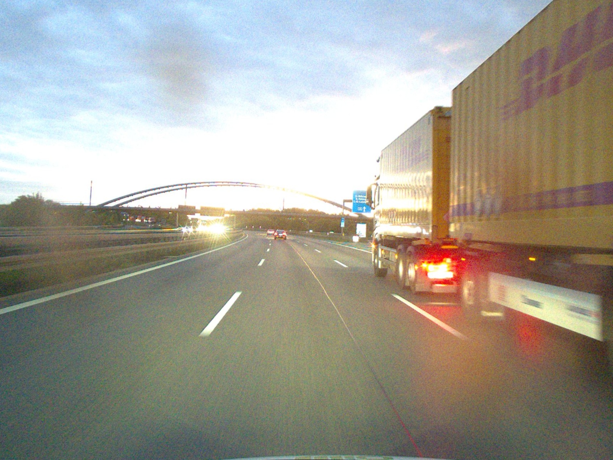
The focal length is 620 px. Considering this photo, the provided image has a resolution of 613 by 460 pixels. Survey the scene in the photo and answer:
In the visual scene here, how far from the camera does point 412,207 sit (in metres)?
15.1

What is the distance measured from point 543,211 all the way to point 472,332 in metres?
2.80

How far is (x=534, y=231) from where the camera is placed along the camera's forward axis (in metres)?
7.42

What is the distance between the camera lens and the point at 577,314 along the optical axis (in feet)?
21.2

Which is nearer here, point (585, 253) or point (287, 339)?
point (585, 253)

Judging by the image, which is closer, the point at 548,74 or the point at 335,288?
the point at 548,74

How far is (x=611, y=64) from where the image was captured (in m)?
5.65

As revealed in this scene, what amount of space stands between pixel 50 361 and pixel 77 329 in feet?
8.01

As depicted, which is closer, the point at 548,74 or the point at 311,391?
the point at 311,391

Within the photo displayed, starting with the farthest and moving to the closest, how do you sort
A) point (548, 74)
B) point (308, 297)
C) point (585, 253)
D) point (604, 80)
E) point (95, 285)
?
point (95, 285) > point (308, 297) > point (585, 253) > point (548, 74) > point (604, 80)

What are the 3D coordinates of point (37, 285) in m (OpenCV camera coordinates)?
(-6.50, 1.27, 15.03)

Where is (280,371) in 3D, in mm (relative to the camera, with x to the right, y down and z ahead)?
(-283, 1458, 6694)

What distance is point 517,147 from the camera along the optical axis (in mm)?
8058

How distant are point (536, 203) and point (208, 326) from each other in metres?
5.18

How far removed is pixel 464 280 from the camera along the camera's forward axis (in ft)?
39.8

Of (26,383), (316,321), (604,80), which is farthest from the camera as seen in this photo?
(316,321)

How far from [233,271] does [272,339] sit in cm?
1396

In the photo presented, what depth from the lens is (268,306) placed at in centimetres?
1240

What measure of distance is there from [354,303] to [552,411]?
25.4 feet

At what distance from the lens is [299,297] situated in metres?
14.2

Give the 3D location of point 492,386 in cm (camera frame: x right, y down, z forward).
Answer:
(185, 149, 617)

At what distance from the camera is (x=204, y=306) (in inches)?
488

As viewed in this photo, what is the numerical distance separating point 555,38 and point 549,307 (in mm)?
2900
